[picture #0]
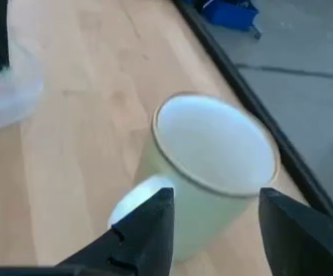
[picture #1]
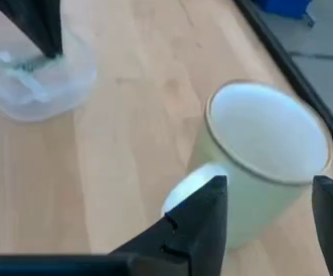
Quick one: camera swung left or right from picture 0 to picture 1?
Left.
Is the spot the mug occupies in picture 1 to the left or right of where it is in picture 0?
Right.
